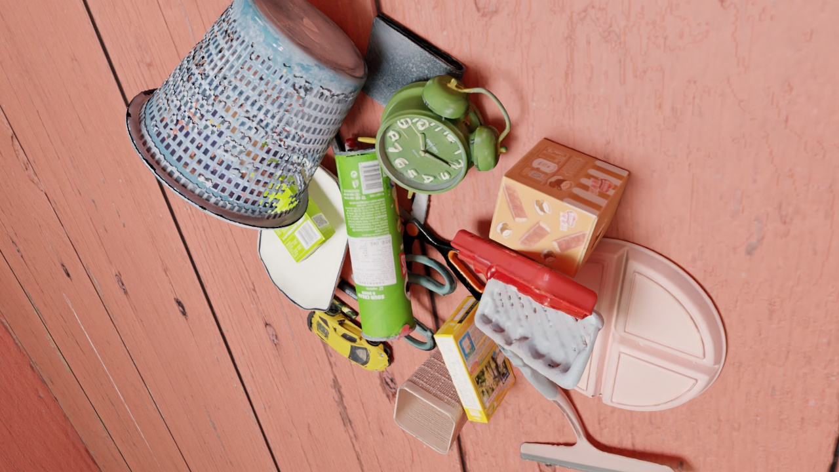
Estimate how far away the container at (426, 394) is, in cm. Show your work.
Endpoints: (440, 352), (395, 422)
True size ≈ 11.6 cm
Apparent size = √((440 - 395)² + (422 - 352)²) = 83 px
Focal length ≈ 600 px
Distance = focal length · true size / apparent size = 600 · 11.6 / 83 = 83.9 cm
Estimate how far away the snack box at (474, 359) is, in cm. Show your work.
Endpoints: (456, 308), (496, 408)
True size ≈ 13.9 cm
Apparent size = √((496 - 456)² + (408 - 308)²) = 108 px
Distance = focal length · true size / apparent size = 600 · 13.9 / 108 = 77.2 cm
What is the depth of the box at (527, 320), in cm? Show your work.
Endpoints: (452, 245), (602, 321)
True size ≈ 17.6 cm
Apparent size = √((602 - 452)² + (321 - 245)²) = 168 px
Distance = focal length · true size / apparent size = 600 · 17.6 / 168 = 62.9 cm
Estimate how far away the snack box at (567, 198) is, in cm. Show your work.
Endpoints: (580, 151), (530, 257)
True size ≈ 11.5 cm
Apparent size = √((580 - 530)² + (257 - 151)²) = 117 px
Distance = focal length · true size / apparent size = 600 · 11.5 / 117 = 59.0 cm
